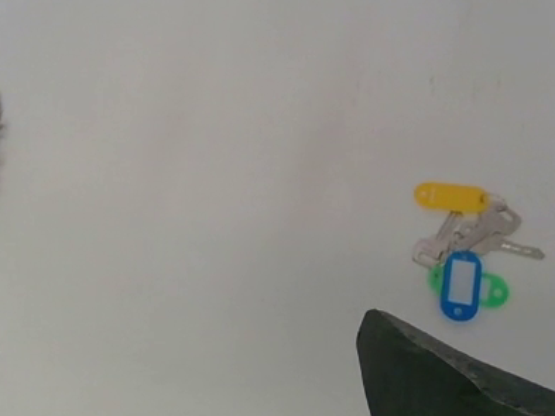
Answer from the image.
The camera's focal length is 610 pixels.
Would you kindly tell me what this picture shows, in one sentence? A small bunch of keys with colourful plastic tags lies on a pale surface, with part of a dark gripper visible at the lower right.
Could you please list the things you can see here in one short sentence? There are some keys with yellow, blue and green tags, plus a dark gripper part at the bottom edge.
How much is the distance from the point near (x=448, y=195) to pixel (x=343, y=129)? My estimate is 9.3 centimetres.
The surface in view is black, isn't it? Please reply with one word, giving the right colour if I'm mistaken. White
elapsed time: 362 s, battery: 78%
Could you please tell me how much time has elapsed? 362 seconds
